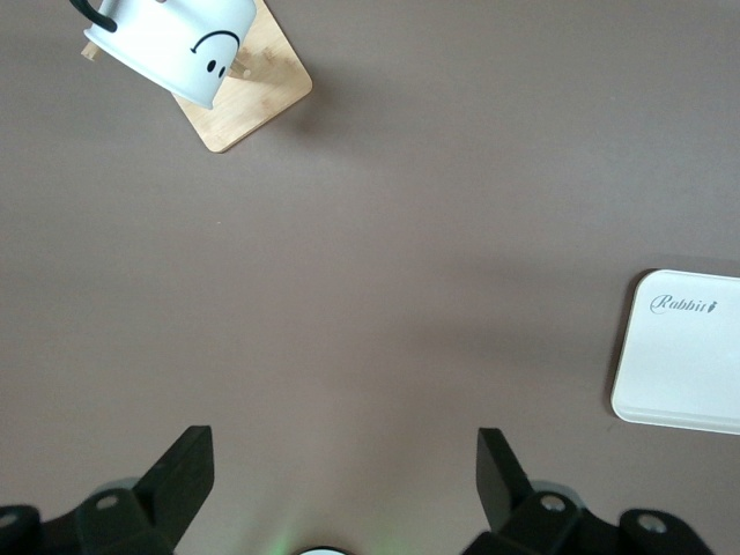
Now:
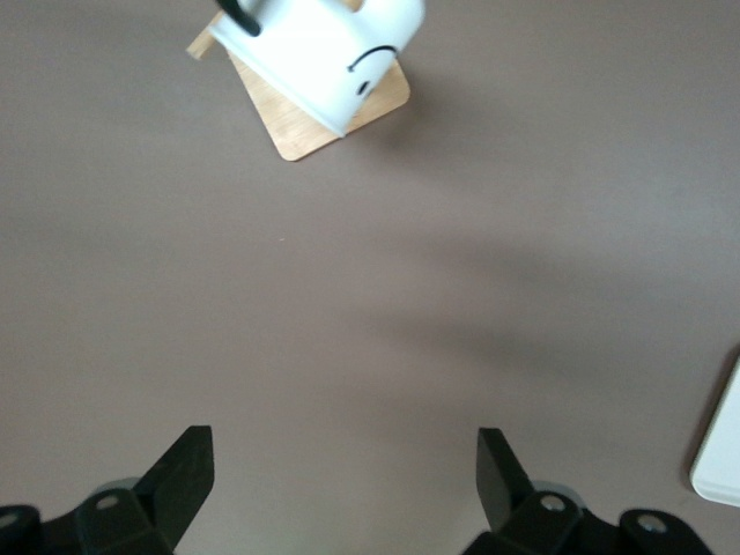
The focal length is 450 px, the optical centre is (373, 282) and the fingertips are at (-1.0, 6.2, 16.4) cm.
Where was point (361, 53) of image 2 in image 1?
[199, 38]
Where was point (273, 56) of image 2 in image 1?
[135, 48]
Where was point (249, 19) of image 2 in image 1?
[105, 19]
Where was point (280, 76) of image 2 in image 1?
[144, 65]
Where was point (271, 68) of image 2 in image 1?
[135, 59]
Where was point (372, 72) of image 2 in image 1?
[216, 53]
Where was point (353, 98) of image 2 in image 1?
[206, 75]
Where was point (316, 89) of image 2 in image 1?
[172, 70]
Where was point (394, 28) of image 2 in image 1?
[225, 15]
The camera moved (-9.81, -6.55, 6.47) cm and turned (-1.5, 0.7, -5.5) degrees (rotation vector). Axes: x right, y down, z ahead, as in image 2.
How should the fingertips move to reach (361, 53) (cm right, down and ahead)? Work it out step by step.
In image 1: (199, 38)
Lens distortion: small
Without the rotation = (199, 38) rotated by (1.5, -0.7, 5.5) degrees = (215, 5)
Disparity in x = 215 - 361 = -146 px
Pixels from centre = 215 - 373 = -158 px
Depth = (focal length * move right - pixels from centre * move ahead) / disparity = (450 * (-9.81) - (-158) * 6.47) / (-146) = (-4414.5 - (-1022.26)) / (-146) = -3392.24 / (-146) = 23.2 cm
Right of the camera = (x - centre x) * depth / focal length = (361 - 373) * 23.2 / 450 = -0.6 cm
Down from the camera = (y - centre y) * depth / focal length = (53 - 282) * 23.2 / 450 = -11.8 cm
Offset = (right, down, depth) - fingertips = (-0.6, -11.8, 23.2) - (-1.0, 6.2, 16.4) = (0.4, -18.0, 6.8) cm
Between the fingers? no
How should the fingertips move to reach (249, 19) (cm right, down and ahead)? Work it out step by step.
In image 1: (105, 19)
Lens distortion: small
Without the rotation = (105, 19) rotated by (1.5, -0.7, 5.5) degrees = (121, -25)
Disparity in x = 121 - 249 = -128 px
Pixels from centre = 121 - 373 = -252 px
Depth = (focal length * move right - pixels from centre * move ahead) / disparity = (450 * (-9.81) - (-252) * 6.47) / (-128) = (-4414.5 - (-1630.44)) / (-128) = -2784.06 / (-128) = 21.8 cm
Right of the camera ~ -6.1 cm
Down from the camera ~ -13.0 cm
Offset = (right, down, depth) - fingertips = (-6.1, -13.0, 21.8) - (-1.0, 6.2, 16.4) = (-5.1, -19.2, 5.4) cm
Between the fingers? no
